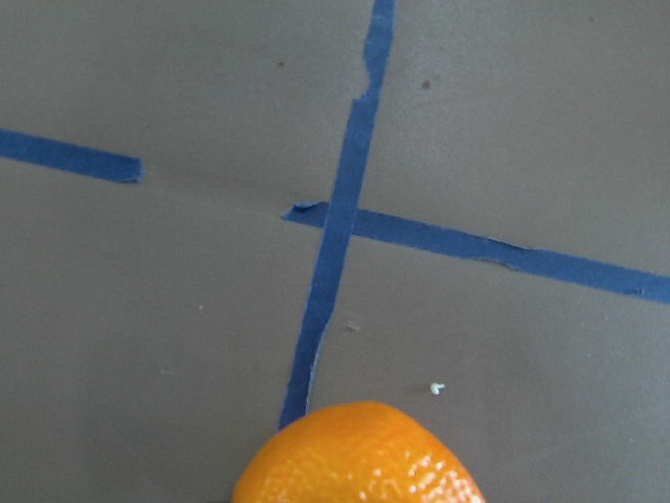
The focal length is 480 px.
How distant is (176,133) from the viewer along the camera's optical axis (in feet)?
0.567

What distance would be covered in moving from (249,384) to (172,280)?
44 millimetres

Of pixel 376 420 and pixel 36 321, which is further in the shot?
pixel 36 321

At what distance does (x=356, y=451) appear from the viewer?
11.8 cm

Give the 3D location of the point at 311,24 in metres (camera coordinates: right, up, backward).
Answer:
(-0.009, 0.085, -0.182)

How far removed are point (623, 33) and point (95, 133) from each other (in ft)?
0.671

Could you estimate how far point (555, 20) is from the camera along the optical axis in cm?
18.9

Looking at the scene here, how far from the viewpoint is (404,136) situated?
17.8 cm

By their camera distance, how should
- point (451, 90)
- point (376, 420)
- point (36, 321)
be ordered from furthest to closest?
1. point (451, 90)
2. point (36, 321)
3. point (376, 420)

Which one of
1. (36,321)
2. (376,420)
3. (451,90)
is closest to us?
(376,420)

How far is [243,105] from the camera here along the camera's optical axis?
17.6 centimetres

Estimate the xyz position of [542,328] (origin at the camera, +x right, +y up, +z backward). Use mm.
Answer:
(73, -28, -172)

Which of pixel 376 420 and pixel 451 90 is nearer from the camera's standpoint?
pixel 376 420

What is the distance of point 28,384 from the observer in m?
0.158

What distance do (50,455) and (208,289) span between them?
0.237 ft

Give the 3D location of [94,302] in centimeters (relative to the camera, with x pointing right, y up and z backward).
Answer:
(-8.1, -1.8, -16.3)

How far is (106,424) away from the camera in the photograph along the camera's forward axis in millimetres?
158

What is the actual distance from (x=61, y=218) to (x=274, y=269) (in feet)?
0.247

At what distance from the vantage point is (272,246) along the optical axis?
169 mm

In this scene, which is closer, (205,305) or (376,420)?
(376,420)

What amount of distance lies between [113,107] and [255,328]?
0.094 meters

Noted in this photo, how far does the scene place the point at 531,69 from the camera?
18.6 centimetres

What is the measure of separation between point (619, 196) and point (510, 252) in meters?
0.048
